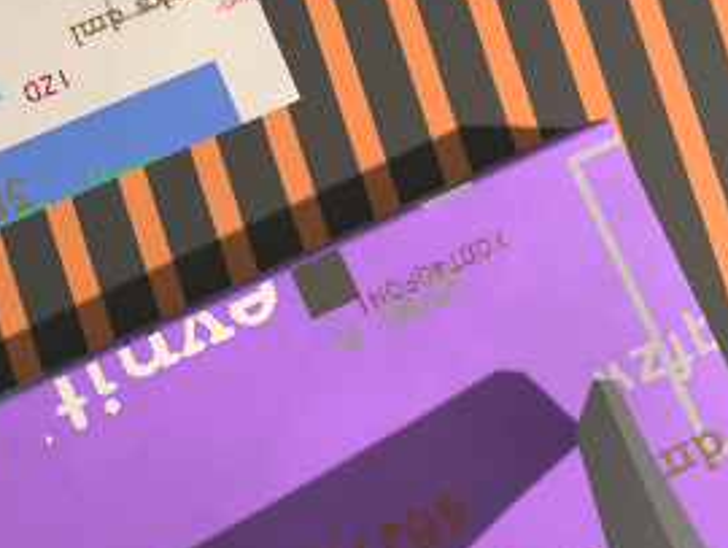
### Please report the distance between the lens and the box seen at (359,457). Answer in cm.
About 16.0 cm.

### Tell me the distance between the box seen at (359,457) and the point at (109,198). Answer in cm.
About 7.2 cm.

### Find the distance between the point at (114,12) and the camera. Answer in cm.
About 16.7 cm.

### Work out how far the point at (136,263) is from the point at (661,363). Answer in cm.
About 10.4 cm.

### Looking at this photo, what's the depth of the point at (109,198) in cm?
About 17.1 cm.

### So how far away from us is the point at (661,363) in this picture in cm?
About 16.4 cm.

